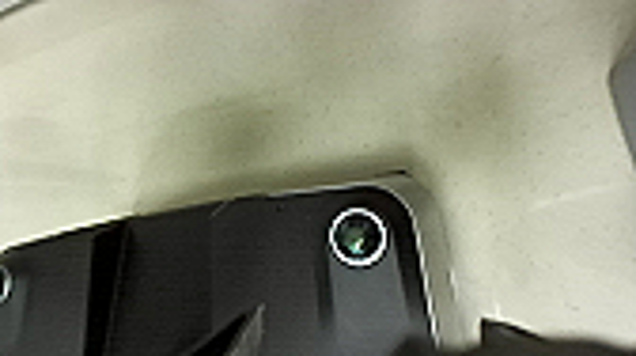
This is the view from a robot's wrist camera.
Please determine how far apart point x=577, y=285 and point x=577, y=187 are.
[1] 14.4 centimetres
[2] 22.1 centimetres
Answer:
[1]
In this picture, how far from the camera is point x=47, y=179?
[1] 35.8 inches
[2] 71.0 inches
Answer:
[1]
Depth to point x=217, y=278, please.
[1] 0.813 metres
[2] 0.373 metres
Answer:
[2]
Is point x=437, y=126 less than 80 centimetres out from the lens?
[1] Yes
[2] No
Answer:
[1]
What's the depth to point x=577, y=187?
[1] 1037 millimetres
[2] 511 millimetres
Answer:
[2]
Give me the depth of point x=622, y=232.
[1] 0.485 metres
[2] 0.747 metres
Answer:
[1]
